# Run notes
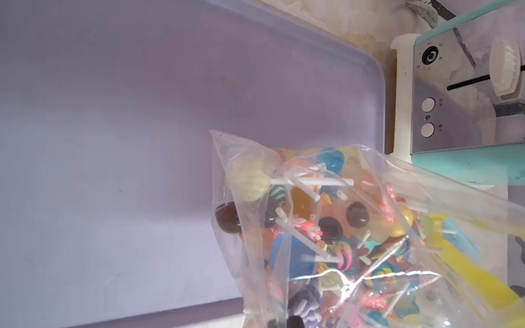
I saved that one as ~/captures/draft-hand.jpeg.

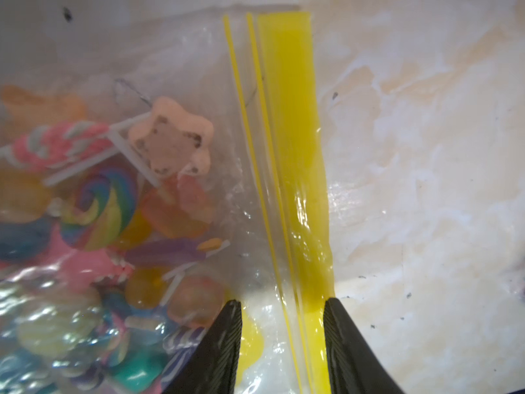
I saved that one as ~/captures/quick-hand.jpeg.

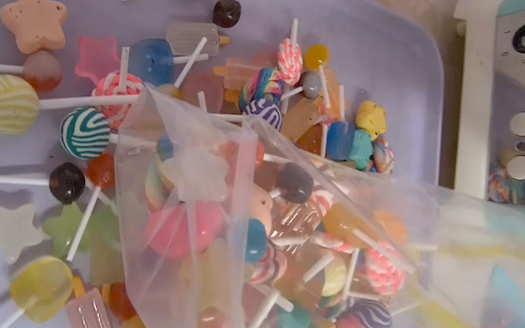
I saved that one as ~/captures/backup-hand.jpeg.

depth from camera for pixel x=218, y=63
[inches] I'd say 8.0 inches.
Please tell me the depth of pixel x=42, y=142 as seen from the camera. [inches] 5.9 inches.
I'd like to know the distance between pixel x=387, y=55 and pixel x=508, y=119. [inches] Best guess: 3.5 inches.
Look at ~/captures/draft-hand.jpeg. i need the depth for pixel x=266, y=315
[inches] Looks like 3.3 inches.
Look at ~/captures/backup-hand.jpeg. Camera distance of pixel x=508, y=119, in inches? Maybe 11.5 inches.
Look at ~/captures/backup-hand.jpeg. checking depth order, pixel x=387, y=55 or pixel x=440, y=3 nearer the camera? Going with pixel x=387, y=55.
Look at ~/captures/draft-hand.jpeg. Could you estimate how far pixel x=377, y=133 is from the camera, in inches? I'd say 13.4 inches.
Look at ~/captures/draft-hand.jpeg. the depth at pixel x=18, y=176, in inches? Approximately 7.2 inches.
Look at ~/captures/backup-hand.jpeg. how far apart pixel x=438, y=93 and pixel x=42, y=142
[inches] approx 10.8 inches
